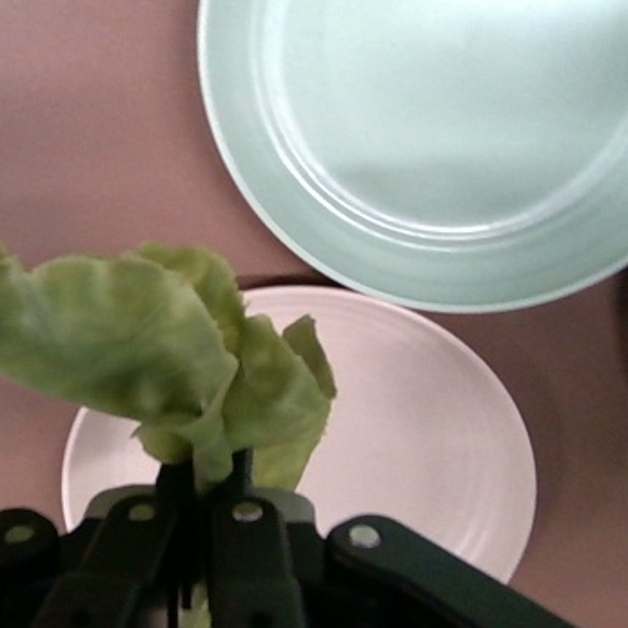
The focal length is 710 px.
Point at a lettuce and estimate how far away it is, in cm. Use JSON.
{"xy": [144, 334], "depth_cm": 12.9}
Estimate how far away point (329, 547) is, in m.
0.110
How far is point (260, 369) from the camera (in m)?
0.137
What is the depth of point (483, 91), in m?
0.267
